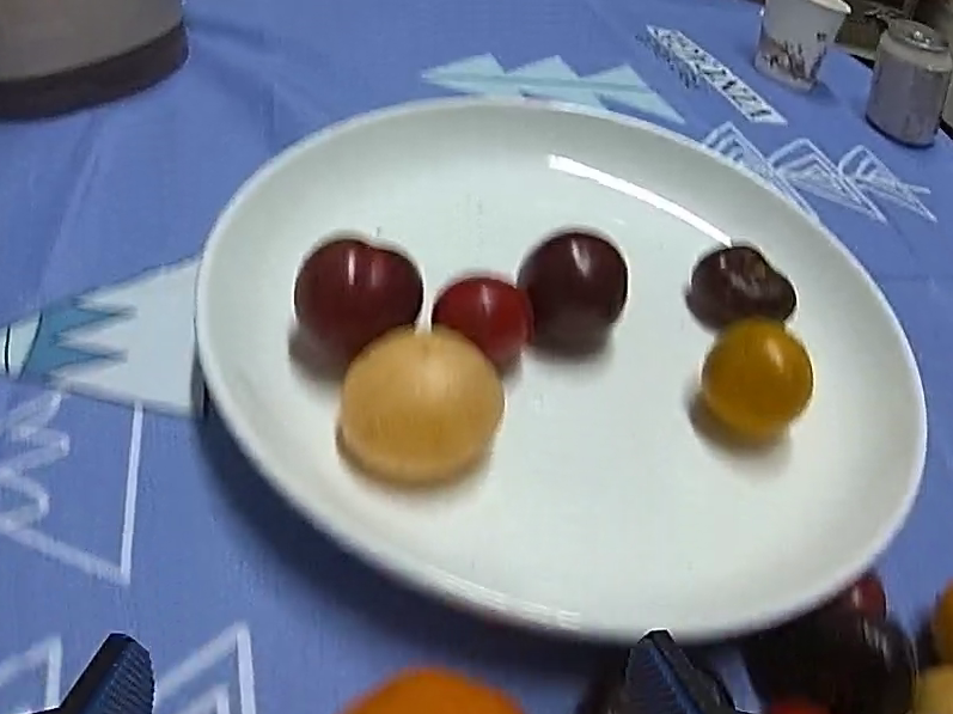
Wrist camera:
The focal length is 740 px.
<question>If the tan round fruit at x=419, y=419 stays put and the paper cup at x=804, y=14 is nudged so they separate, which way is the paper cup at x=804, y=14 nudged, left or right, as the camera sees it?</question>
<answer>right</answer>
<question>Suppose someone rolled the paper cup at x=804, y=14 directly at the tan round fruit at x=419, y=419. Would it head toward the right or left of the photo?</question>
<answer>left</answer>
